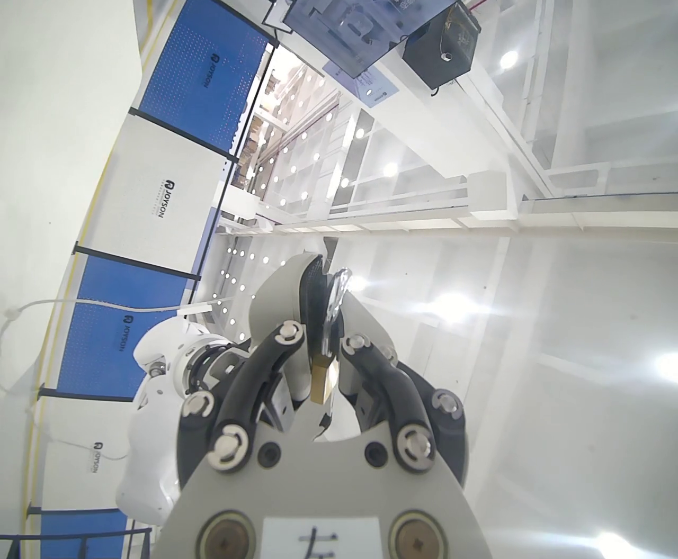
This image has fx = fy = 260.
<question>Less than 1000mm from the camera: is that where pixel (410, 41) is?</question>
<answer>Nope.</answer>
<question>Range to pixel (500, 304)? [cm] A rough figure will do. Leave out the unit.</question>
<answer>402</answer>
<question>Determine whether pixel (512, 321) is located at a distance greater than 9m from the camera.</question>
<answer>Nope.</answer>
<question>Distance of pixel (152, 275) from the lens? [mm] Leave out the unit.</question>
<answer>2518</answer>
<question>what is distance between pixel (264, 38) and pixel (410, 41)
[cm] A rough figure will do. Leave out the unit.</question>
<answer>153</answer>
